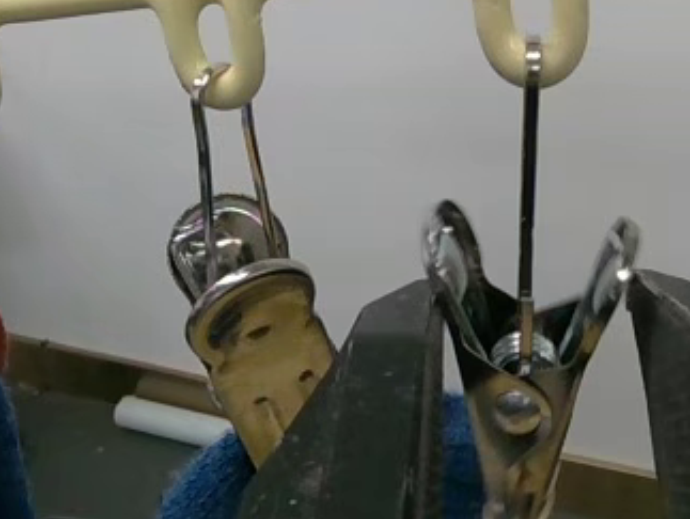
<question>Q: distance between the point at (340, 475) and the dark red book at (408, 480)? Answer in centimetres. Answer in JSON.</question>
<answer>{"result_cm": null}</answer>
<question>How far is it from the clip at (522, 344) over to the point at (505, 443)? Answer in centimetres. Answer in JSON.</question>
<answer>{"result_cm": 1.5}</answer>
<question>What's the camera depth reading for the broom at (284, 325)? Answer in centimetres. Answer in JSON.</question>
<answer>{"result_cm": null}</answer>
